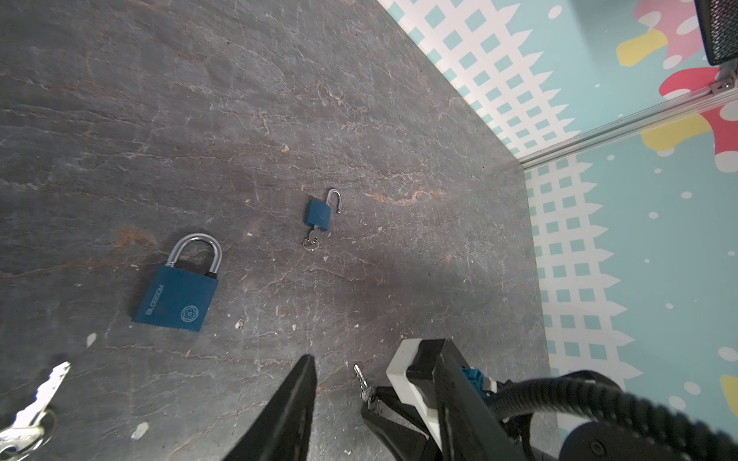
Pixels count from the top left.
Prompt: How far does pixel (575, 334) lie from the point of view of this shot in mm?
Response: 637 millimetres.

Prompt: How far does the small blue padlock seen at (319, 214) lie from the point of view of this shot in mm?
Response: 263 millimetres.

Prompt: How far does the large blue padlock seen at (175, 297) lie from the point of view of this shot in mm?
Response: 170 millimetres.

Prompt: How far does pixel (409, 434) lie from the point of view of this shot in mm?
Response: 212 millimetres.

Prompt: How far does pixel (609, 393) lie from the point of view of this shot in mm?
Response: 73 millimetres.

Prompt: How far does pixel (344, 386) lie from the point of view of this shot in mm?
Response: 253 millimetres.

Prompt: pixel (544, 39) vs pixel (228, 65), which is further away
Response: Pixel (544, 39).

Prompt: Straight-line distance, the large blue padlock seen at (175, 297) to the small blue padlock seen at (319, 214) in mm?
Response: 131 millimetres.

